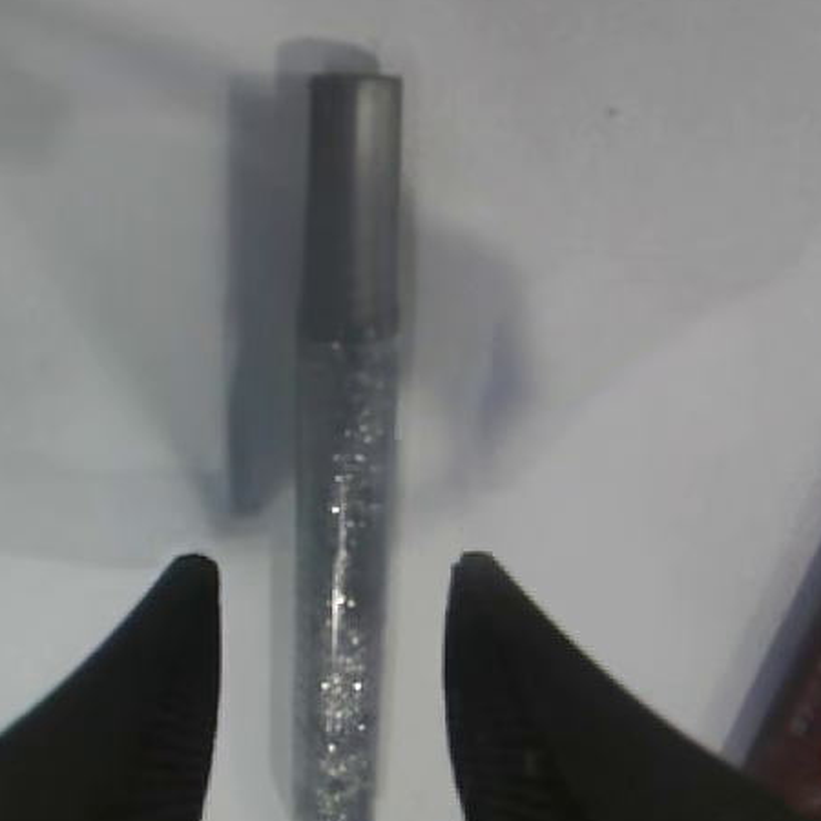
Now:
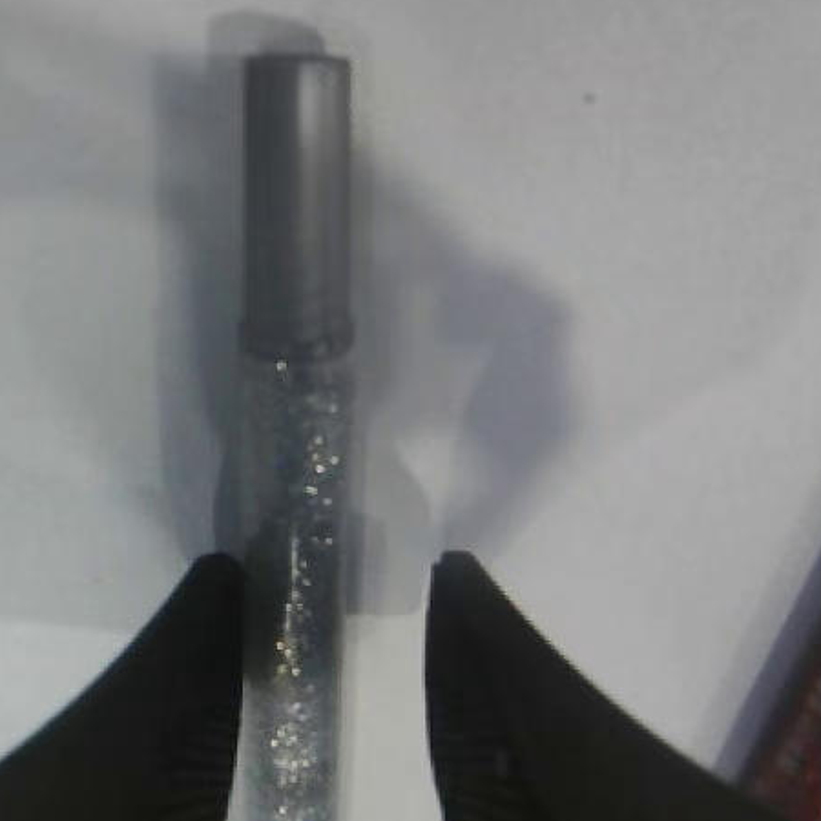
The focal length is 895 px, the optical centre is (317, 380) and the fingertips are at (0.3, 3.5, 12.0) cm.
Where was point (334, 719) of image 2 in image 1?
[377, 673]
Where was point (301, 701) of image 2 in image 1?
[346, 654]
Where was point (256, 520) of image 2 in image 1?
[309, 484]
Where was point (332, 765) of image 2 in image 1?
[374, 716]
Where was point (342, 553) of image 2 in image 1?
[388, 511]
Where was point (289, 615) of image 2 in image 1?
[337, 572]
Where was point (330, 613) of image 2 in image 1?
[376, 572]
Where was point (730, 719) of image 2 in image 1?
[745, 686]
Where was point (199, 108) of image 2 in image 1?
[268, 124]
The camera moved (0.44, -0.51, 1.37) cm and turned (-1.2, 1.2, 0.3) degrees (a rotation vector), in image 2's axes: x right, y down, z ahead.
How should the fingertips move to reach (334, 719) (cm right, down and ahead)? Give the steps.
In image 1: (377, 673)
Lens distortion: small
Corrected for the turn = (377, 673) rotated by (1.2, -1.2, -0.3) degrees = (359, 652)
Shift in y = 652 - 719 = -67 px
Pixels from centre = 652 - 380 = 272 px
Depth = (focal length * move down - pixels from centre * move ahead) / shift = (895 * (-0.51) - 272 * 1.37) / (-67) = (-456.45 - 372.64) / (-67) = -829.09 / (-67) = 12.4 cm
Right of the camera = (x - centre x) * depth / focal length = (334 - 317) * 12.4 / 895 = 0.2 cm
Down from the camera = (y - centre y) * depth / focal length = (719 - 380) * 12.4 / 895 = 4.7 cm
Offset = (right, down, depth) - fingertips = (0.2, 4.7, 12.4) - (0.3, 3.5, 12.0) = (-0.1, 1.2, 0.4) cm
Between the fingers? maybe
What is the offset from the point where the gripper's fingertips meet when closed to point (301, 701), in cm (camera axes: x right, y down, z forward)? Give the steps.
In image 1: (346, 654)
Lens distortion: small
Corrected for the turn = (346, 654) rotated by (1.2, -1.2, -0.3) degrees = (328, 633)
Shift in y = 633 - 701 = -68 px
Pixels from centre = 633 - 380 = 253 px
Depth = (focal length * move down - pixels from centre * move ahead) / shift = (895 * (-0.51) - 253 * 1.37) / (-68) = (-456.45 - 346.61) / (-68) = -803.06 / (-68) = 11.8 cm
Right of the camera = (x - centre x) * depth / focal length = (301 - 317) * 11.8 / 895 = -0.2 cm
Down from the camera = (y - centre y) * depth / focal length = (701 - 380) * 11.8 / 895 = 4.2 cm
Offset = (right, down, depth) - fingertips = (-0.2, 4.2, 11.8) - (0.3, 3.5, 12.0) = (-0.5, 0.7, -0.2) cm
Between the fingers? yes
